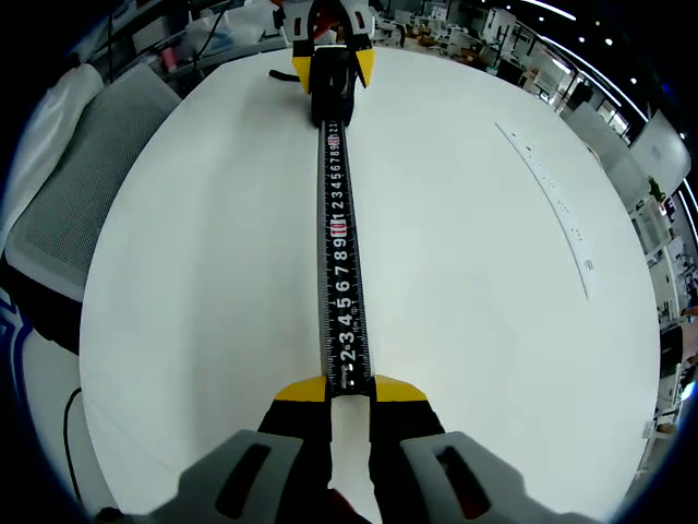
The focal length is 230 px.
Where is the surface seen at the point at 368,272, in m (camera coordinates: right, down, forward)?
(0.010, 0.001, 0.156)

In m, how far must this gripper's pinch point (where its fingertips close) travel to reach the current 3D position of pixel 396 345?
0.030

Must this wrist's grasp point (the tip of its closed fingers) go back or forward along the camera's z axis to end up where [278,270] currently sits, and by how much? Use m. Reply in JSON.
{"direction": "forward", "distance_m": 0.026}

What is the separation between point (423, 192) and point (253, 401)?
8.14 inches

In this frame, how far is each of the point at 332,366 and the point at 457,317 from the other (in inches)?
3.65

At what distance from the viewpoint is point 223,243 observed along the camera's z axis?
0.156 metres

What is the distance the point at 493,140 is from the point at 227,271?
0.360m

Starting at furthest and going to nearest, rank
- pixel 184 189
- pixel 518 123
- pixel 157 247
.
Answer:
pixel 518 123, pixel 184 189, pixel 157 247

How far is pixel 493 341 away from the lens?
14.2cm

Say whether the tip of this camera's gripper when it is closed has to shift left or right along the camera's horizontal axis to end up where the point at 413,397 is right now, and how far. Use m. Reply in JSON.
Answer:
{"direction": "right", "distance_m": 0.021}

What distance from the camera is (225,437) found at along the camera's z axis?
0.343 ft

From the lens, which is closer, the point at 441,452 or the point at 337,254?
the point at 441,452

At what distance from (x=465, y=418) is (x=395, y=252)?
13.0cm

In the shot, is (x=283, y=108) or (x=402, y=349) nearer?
(x=402, y=349)

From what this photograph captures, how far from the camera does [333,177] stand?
16.5 centimetres

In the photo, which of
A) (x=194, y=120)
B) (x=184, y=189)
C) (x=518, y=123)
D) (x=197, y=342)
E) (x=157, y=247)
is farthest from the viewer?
(x=518, y=123)

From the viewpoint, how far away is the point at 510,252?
0.173m

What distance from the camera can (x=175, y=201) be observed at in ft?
0.558

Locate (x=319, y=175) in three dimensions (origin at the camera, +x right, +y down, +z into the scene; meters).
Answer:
(-0.028, -0.075, 0.171)

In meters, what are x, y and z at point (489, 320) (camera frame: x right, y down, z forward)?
(0.101, 0.037, 0.148)

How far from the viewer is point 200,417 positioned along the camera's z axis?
10.7 cm

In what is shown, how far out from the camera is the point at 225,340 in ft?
0.428

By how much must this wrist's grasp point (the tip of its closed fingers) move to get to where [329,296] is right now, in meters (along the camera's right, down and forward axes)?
(-0.017, -0.047, 0.003)

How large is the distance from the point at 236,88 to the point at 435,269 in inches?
16.94

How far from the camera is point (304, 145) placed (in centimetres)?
20.3

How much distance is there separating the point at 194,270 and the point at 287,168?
0.118 metres

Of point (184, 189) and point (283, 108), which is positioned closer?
point (184, 189)
